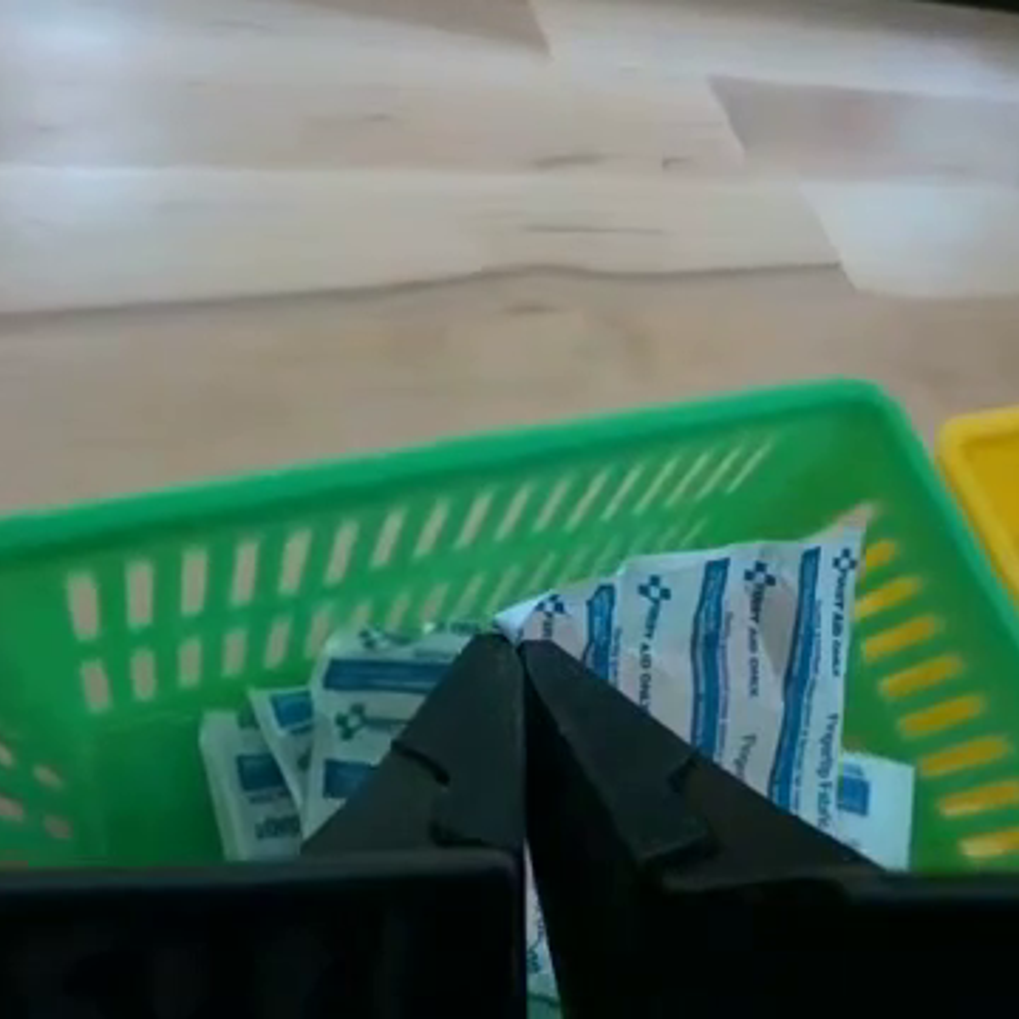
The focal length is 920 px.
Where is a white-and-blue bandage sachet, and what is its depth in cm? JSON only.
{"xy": [250, 796], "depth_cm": 14.3}
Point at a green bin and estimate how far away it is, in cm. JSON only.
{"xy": [131, 607], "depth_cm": 11.9}
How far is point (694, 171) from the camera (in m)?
0.262
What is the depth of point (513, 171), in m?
0.239
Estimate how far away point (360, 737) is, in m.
0.147
